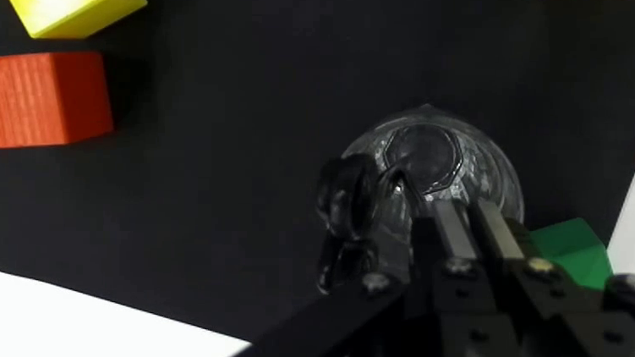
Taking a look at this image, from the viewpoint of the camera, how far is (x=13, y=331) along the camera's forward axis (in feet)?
1.401

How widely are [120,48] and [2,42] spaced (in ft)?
0.259

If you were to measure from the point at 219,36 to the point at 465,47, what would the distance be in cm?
14.6

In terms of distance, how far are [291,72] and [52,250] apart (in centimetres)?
20.7

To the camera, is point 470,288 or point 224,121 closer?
point 470,288

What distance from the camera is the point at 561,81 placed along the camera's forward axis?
0.320 m

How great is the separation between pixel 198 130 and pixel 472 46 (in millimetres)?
174

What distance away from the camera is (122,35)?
36.1cm

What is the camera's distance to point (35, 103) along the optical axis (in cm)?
32.5

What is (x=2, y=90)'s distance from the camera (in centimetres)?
32.7

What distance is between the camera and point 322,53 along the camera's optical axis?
341mm

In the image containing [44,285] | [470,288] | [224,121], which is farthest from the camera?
[44,285]

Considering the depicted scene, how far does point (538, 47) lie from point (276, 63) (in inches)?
5.98

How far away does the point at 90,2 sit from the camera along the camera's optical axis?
307mm

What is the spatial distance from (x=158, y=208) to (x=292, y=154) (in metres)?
0.097

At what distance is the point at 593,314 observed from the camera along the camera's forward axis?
0.099 m

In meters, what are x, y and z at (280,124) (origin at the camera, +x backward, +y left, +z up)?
(-0.356, 0.022, 0.033)

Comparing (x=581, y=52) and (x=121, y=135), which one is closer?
(x=581, y=52)

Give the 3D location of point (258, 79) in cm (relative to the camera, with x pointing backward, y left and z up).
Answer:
(-35.2, 3.5, 6.0)

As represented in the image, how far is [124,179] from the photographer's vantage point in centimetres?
38.3

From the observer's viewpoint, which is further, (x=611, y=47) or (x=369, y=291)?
(x=611, y=47)

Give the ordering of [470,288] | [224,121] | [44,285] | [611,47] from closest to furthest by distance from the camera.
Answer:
[470,288] < [611,47] < [224,121] < [44,285]

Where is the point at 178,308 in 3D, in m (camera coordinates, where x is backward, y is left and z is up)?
(-0.399, 0.093, -0.088)
